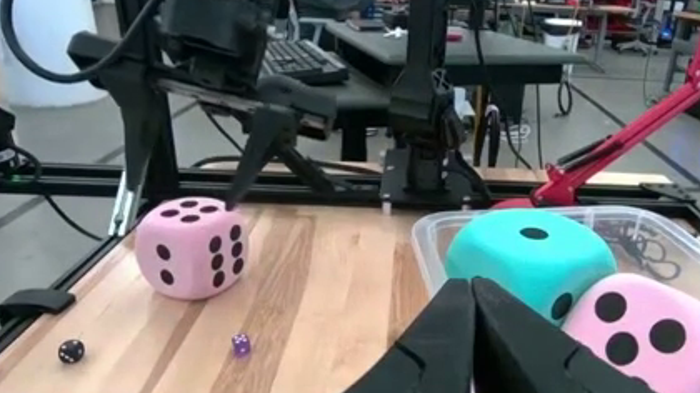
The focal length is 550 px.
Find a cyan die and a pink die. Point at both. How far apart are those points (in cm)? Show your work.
Cyan die: at (524, 247), depth ≈ 31.2 cm
Pink die: at (672, 343), depth ≈ 25.8 cm
Difference across the image ≈ 7.4 cm
Depth difference = 31.2 - 25.8 = 5.4 cm
Straight-line distance = √(difference across the image² + depth difference²) = √(7.4² + 5.4²) = 9.2 cm
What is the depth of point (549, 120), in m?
3.943
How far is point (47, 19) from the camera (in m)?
3.478
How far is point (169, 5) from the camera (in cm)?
34.0
